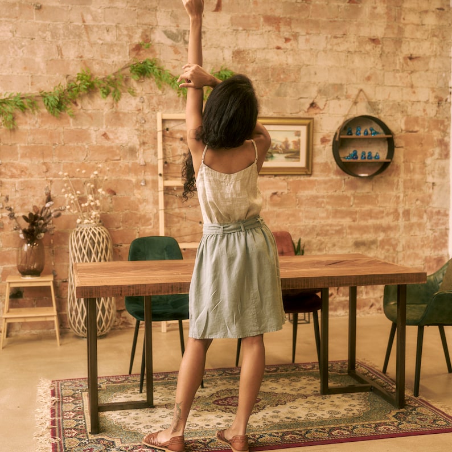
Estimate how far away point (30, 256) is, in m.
4.449
